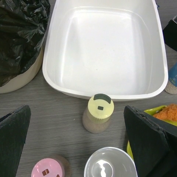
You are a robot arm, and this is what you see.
Q1. Where does the yellow-capped shaker located at (98, 117) sit laterally compared with the fingertips, in m? Tell me briefly.
A1. About 0.030 m right.

Q2. By how much should the gripper move forward to bring its tips level with the yellow-capped shaker located at (98, 117), in m? Tell me briefly.
A2. I'd say 0.055 m.

